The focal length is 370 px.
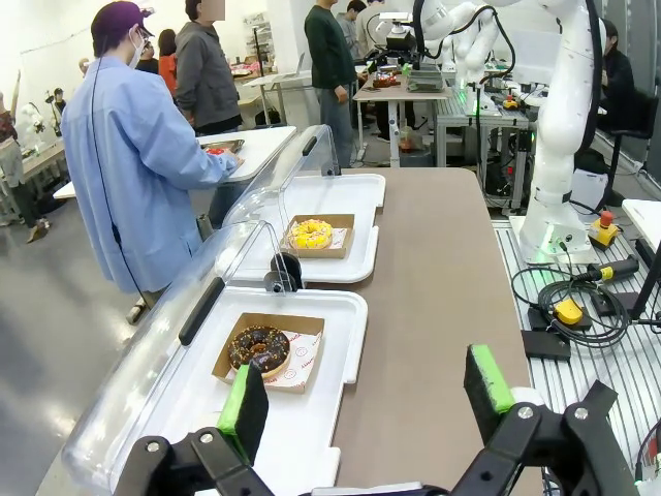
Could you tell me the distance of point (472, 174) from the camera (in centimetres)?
101.7

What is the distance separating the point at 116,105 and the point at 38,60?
4.58 metres

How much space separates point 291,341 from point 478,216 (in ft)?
1.73

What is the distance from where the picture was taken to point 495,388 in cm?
10.2

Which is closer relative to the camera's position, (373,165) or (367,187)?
(367,187)

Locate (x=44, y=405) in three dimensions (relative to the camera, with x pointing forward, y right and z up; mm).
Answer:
(1463, -1522, -818)

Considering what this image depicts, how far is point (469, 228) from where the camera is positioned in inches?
30.99

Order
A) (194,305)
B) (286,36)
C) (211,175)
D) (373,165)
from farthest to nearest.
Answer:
(373,165) → (286,36) → (211,175) → (194,305)

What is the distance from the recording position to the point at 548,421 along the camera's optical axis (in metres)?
0.09

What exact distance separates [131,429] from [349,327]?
0.36 meters

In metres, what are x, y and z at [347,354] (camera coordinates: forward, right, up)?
(0.518, 0.026, -0.145)

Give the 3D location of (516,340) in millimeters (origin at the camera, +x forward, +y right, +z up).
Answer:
(523, 292, -137)

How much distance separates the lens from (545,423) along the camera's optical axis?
87mm

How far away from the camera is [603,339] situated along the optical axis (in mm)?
603

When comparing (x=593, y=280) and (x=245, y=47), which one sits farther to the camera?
(x=245, y=47)

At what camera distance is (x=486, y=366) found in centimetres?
11.3

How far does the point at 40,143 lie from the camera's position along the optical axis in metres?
3.27

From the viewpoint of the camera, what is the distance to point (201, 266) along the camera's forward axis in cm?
46.2

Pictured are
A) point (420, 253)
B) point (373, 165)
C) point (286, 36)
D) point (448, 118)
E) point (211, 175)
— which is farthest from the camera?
point (373, 165)

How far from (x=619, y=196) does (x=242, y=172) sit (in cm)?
287.3

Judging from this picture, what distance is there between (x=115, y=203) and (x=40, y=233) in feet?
11.55

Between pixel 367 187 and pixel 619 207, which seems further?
pixel 619 207

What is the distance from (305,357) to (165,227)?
610mm
